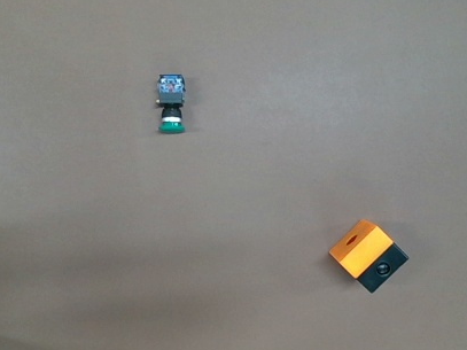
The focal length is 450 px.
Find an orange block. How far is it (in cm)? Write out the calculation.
Position in the image: (362, 246)
Opposite edges: (342, 265), (380, 228)
Size in pixels = sqrt((380 - 342)^2 + (265 - 228)^2) = 53 px
Physical size ≈ 7.1 cm
Distance = focal length * physical size / size in pixels = 450 * 7.1 / 53 = 60.3 cm
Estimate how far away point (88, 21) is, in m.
0.64
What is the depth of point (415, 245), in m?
0.68
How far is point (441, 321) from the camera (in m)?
0.69
